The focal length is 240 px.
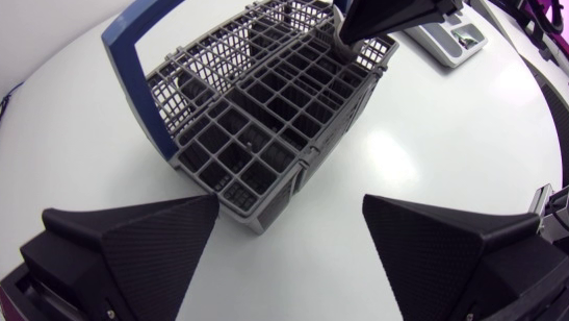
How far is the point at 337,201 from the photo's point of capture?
9.97 inches

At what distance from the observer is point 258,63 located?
16.9cm

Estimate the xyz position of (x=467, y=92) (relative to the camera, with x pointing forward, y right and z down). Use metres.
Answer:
(0.334, 0.347, -0.121)

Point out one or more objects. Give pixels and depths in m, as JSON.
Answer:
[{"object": "basket", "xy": [259, 142], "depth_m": 0.152}]

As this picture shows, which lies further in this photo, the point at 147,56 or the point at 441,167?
the point at 147,56

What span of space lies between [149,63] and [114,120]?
12.0 cm

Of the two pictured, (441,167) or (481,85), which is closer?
(441,167)

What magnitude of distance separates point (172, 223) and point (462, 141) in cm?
38.5

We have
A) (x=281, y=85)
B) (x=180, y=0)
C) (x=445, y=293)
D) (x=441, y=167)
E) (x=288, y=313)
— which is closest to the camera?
(x=445, y=293)

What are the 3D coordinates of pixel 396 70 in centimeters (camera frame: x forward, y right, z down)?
(34.0, 18.8, -14.7)

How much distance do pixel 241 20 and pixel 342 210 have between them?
0.738 feet

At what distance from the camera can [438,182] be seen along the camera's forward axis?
0.862 ft

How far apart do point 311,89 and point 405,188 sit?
18.0 centimetres

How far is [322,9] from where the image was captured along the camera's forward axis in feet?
0.675

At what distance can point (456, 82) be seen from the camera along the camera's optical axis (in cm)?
34.1

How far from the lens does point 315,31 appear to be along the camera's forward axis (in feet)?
0.627

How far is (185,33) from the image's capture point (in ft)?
1.193

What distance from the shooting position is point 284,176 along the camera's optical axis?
13.6 centimetres
